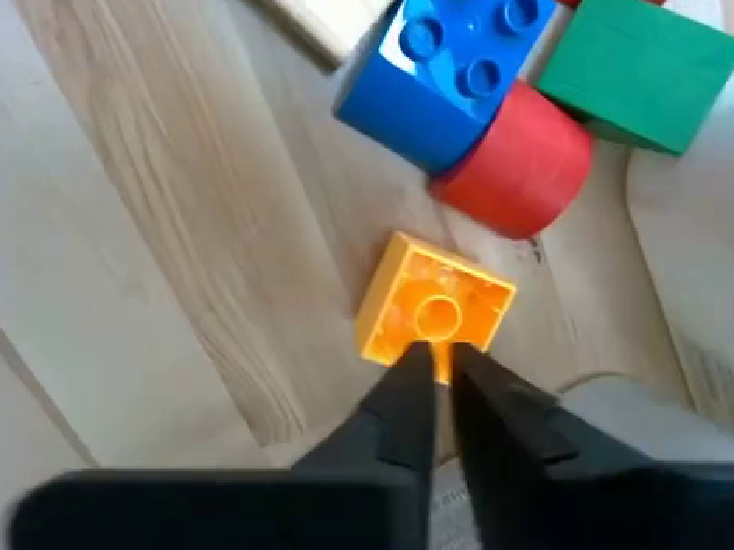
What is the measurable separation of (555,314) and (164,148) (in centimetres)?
12.5

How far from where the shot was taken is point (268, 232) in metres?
0.14

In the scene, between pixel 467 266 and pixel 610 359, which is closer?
pixel 467 266

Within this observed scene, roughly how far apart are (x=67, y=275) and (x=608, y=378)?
0.17m

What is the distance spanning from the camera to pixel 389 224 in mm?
143

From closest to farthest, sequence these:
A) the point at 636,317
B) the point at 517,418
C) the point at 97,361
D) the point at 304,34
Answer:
the point at 517,418 < the point at 304,34 < the point at 97,361 < the point at 636,317

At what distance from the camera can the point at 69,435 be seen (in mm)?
149

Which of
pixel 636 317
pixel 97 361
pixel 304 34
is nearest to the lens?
pixel 304 34

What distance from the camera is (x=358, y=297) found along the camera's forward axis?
0.15m

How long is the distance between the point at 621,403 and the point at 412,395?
0.11 m

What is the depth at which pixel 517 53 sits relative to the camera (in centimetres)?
11.5

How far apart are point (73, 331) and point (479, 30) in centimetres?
12.9

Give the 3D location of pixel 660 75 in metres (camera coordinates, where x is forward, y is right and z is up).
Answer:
(0.119, 0.072, 0.049)

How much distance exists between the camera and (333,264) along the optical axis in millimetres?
145

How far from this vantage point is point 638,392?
16.2 centimetres

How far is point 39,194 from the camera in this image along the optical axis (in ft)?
0.42

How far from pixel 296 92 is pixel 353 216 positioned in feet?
0.12

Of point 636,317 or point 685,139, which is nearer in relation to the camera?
point 685,139

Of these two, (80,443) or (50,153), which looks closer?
(50,153)

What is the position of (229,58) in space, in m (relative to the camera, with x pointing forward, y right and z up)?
(0.125, -0.033, 0.053)

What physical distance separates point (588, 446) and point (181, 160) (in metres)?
0.11

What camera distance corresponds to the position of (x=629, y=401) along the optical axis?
0.515 feet

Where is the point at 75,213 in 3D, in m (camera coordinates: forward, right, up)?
(0.131, -0.073, 0.015)
